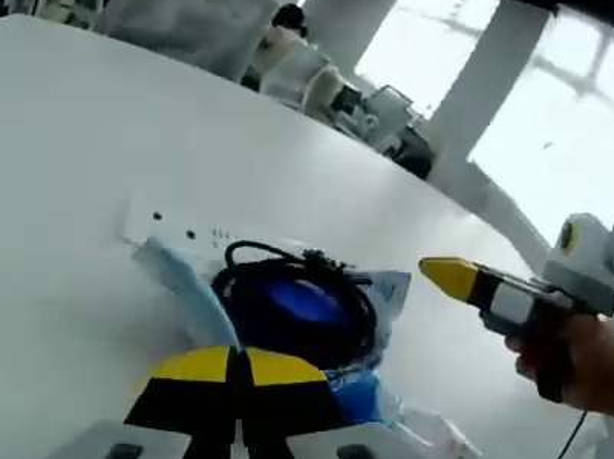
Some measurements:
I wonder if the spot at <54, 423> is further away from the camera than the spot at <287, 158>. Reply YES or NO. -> NO
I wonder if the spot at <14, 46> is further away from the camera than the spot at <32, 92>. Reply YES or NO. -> YES
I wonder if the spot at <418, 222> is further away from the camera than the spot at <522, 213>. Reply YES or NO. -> NO
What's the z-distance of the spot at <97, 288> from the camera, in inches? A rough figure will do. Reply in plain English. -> The camera is separated from the spot at <97, 288> by 7 inches.
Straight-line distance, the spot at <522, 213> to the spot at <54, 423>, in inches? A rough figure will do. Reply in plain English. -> The real-world distance between the spot at <522, 213> and the spot at <54, 423> is approximately 95 inches.
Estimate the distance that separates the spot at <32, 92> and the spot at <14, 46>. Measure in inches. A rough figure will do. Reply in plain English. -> The distance separating the spot at <32, 92> and the spot at <14, 46> is roughly 8 inches.
